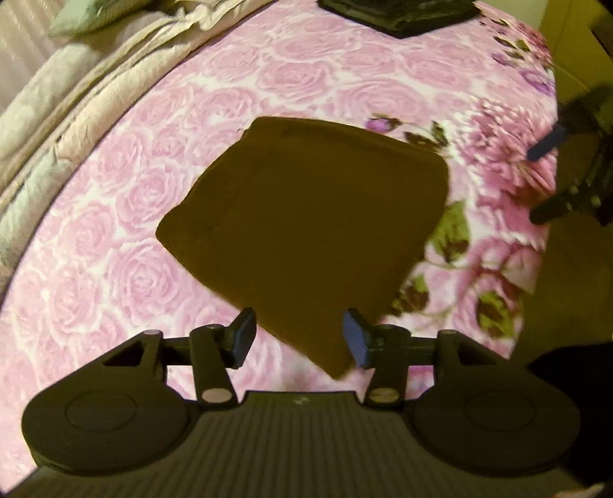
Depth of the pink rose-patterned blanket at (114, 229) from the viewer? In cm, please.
It's 36.5cm away.
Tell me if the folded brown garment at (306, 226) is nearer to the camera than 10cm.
No
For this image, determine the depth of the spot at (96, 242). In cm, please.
It's roughly 36.3cm from the lens.
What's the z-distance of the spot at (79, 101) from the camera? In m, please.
It's roughly 0.389m from the lens.
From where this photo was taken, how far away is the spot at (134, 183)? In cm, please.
About 39.4cm.
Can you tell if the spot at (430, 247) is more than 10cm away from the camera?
Yes
